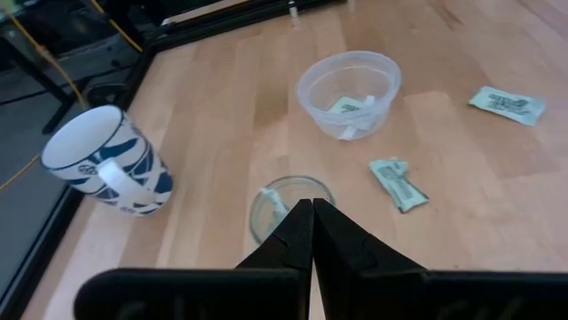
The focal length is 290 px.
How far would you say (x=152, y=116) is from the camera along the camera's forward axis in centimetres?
45.3

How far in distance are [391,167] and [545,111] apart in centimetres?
15.6

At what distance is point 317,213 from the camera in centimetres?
9.1

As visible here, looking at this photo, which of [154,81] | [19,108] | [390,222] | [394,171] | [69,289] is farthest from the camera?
[19,108]

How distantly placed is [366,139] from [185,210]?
0.696 feet

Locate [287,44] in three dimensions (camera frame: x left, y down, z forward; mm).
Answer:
(-2, -199, 480)

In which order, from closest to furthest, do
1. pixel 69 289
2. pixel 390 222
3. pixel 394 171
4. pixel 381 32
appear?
pixel 390 222
pixel 394 171
pixel 69 289
pixel 381 32

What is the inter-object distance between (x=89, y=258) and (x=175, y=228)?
0.338ft

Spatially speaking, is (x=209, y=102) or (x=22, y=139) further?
(x=22, y=139)

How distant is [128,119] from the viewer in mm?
282

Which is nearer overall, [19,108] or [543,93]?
[543,93]

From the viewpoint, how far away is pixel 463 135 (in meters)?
0.280

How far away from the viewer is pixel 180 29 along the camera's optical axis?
23.88 inches

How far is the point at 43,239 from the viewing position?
0.327 metres

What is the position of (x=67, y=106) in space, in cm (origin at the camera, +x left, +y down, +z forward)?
(189.9, -49.2, 246.6)

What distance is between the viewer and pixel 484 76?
320 millimetres

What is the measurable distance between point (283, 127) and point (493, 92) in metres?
0.231

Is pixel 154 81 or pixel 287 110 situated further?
pixel 154 81

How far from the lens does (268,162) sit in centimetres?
32.8

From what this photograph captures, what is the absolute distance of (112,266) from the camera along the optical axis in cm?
29.7

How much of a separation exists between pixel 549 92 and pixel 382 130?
0.542 feet

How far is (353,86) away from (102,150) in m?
0.274

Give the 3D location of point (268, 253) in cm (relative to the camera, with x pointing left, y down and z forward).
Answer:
(0.4, 2.1, 6.5)
